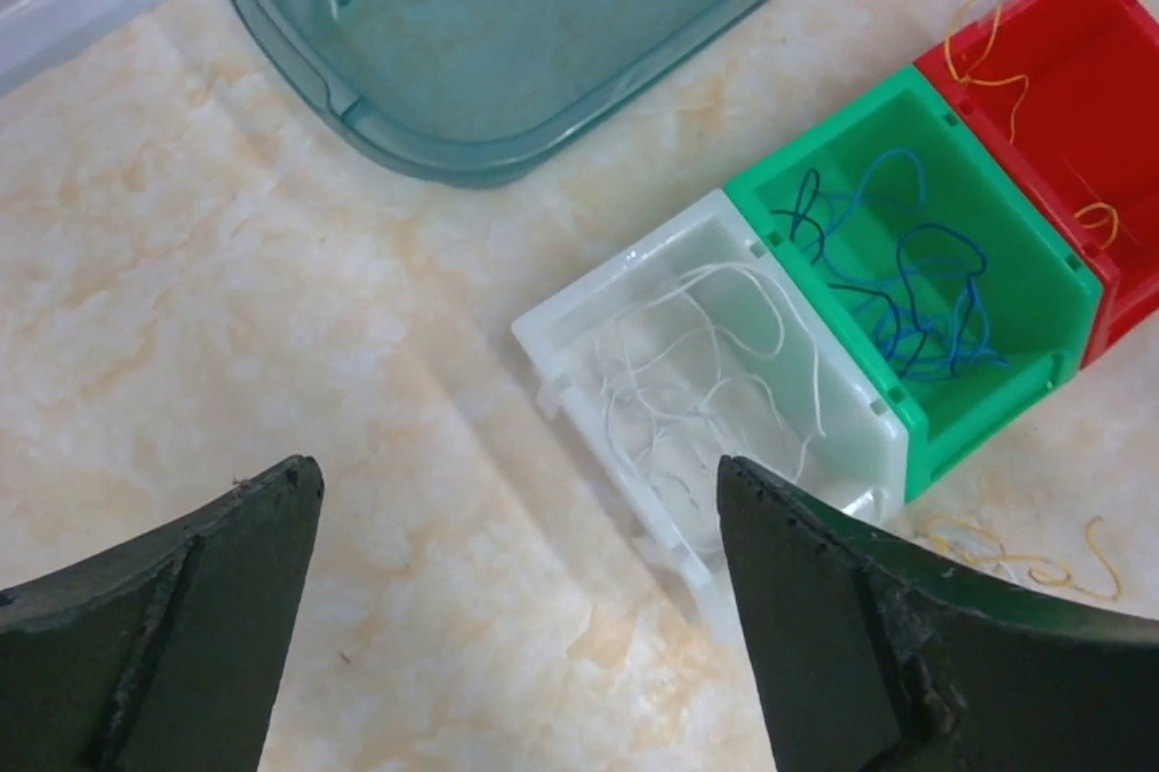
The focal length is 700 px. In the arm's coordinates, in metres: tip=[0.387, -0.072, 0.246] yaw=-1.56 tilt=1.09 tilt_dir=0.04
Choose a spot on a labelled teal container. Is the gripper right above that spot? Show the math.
Labelled teal container: at (1039, 285)
Going straight down, the gripper lands at: (533, 517)
Gap right in the image ≈ 0.247 m
Gap up in the image ≈ 0.110 m
Image right, in the arm's axes = (cos(yaw), sin(yaw)) = (cos(-1.56), sin(-1.56)) = (0.011, -1.000)
Image up, in the arm's axes = (-sin(yaw), cos(yaw)) = (1.000, 0.011)
Move = gap right * image right + gap up * image up = 0.247 * (0.011, -1.000) + 0.110 * (1.000, 0.011) = (0.113, -0.246) m
Target = tip + move = (0.387, -0.072) + (0.113, -0.246) = (0.500, -0.318) m
Distance to move = sqrt(0.113^2 + (-0.246)^2) = 0.271 m
Lined up (within 0.02 m)? 0.271 >= 0.02, so no
